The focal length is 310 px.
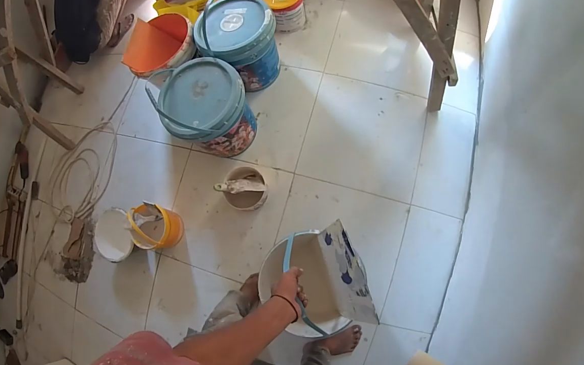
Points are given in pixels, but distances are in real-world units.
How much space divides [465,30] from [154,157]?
1863 millimetres

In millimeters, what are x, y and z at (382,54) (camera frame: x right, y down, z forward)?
(448, -651, 1429)

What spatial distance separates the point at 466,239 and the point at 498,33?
983mm

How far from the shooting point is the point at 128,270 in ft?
4.515

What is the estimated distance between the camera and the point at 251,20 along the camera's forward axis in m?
1.098

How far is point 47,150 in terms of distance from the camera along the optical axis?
5.510 ft

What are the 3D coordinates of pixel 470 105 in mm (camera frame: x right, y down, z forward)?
(879, -400, 1340)

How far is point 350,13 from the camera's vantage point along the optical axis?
1476 mm

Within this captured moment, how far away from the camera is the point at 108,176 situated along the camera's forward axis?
1507 mm

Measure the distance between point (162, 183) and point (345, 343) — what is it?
110.1 centimetres

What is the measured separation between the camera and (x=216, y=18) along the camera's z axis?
44.53 inches

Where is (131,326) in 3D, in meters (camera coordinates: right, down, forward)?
(-0.841, 0.728, 1.342)

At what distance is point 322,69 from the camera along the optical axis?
1426mm

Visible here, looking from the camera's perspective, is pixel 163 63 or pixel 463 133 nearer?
pixel 163 63

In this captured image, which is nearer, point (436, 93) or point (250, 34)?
point (250, 34)

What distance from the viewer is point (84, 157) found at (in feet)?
5.202

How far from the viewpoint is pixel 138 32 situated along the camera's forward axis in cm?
113.2

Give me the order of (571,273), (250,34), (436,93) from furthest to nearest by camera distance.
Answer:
1. (436,93)
2. (250,34)
3. (571,273)

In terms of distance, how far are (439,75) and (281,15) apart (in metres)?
0.790

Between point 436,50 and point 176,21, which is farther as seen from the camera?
point 176,21

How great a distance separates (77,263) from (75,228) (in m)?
0.207

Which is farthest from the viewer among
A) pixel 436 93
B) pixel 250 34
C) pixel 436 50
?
pixel 436 93

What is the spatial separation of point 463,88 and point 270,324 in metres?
1.542
